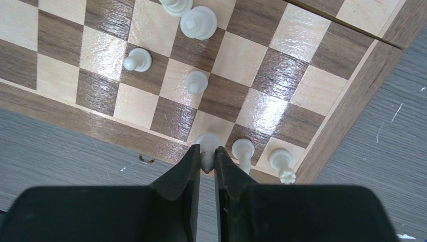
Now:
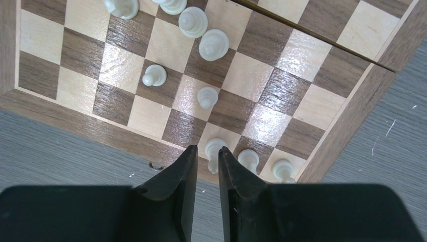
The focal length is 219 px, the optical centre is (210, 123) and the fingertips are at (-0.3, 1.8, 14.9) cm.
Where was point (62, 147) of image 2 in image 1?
[50, 142]
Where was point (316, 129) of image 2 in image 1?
[316, 115]
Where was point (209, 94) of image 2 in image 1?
[197, 79]
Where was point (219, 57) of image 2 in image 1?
[207, 37]
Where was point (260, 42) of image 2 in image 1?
[251, 20]
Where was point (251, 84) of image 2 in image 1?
[243, 67]
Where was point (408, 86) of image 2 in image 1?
[416, 67]
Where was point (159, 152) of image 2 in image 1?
[148, 143]
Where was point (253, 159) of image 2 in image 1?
[248, 149]
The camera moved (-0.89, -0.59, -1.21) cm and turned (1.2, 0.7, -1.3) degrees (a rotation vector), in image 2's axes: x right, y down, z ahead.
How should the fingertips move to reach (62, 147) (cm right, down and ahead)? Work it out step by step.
Same point in image 1: (50, 142)
Lens distortion: small
Corrected for the turn = (50, 142) rotated by (-1.2, -0.7, 1.3) degrees = (45, 143)
Parallax in x = 45 - 62 = -17 px
Pixels from centre = 45 - 210 = -165 px
Depth = (focal length * move right - pixels from centre * move ahead) / parallax = (219 * (-0.89) - (-165) * (-1.21)) / (-17) = (-194.91 - 199.65) / (-17) = -394.56 / (-17) = 23.2 cm
Right of the camera: about -15.9 cm
Down from the camera: about 2.6 cm
Offset = (right, down, depth) - fingertips = (-15.9, 2.6, 23.2) - (-0.3, 1.8, 14.9) = (-15.6, 0.8, 8.3) cm
Between the fingers? no
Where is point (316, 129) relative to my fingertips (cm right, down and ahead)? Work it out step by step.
Same point in image 1: (316, 115)
Lens distortion: small
Corrected for the turn = (316, 115) rotated by (-1.2, -0.7, 1.3) degrees = (313, 122)
Parallax in y = 122 - 129 = -7 px, too small to triangulate
Depth by eye: about 17.5 cm
Right of the camera = (x - centre x) * depth / focal length = (316 - 210) * 17.5 / 219 = 8.5 cm
Down from the camera = (y - centre y) * depth / focal length = (129 - 123) * 17.5 / 219 = 0.5 cm
Offset = (right, down, depth) - fingertips = (8.5, 0.5, 17.5) - (-0.3, 1.8, 14.9) = (8.8, -1.3, 2.6) cm
Between the fingers? no
